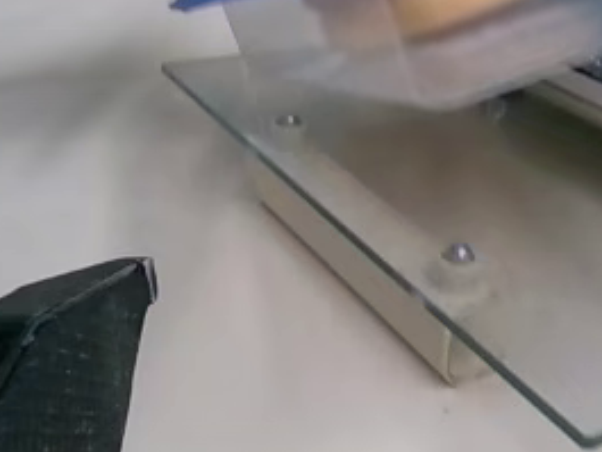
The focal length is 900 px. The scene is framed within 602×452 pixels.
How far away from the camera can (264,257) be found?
298 mm

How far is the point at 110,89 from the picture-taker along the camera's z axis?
43.8 cm

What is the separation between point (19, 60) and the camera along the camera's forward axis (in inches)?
18.50

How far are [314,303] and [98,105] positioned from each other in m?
0.190

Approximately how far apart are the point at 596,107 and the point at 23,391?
28.9 cm

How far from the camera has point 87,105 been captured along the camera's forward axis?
1.376 feet

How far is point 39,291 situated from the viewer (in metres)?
0.088

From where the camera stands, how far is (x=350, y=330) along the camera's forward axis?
260 millimetres

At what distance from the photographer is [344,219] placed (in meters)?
0.269

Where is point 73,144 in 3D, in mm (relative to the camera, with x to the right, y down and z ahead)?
(-90, -33, 380)

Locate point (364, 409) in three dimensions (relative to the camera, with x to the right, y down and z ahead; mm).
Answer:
(17, 47, 229)

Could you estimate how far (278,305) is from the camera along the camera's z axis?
27.2cm

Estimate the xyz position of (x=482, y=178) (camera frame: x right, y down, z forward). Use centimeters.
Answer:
(7.1, -1.9, 34.4)

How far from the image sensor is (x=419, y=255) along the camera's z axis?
246 millimetres
